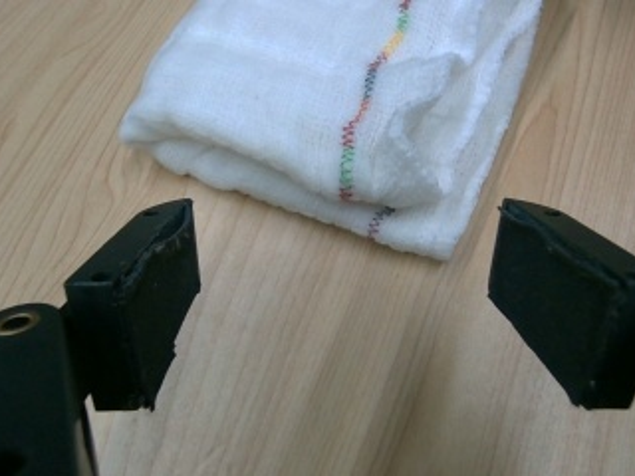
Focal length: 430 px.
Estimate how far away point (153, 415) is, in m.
0.143
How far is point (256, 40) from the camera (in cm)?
16.4
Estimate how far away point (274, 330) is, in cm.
14.8
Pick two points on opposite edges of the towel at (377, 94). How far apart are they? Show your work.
True size ~ 13.7 cm
Opposite edges: (177, 26), (500, 136)
Size in the image = sqrt((500 - 177)**2 + (136 - 26)**2) = 341 px
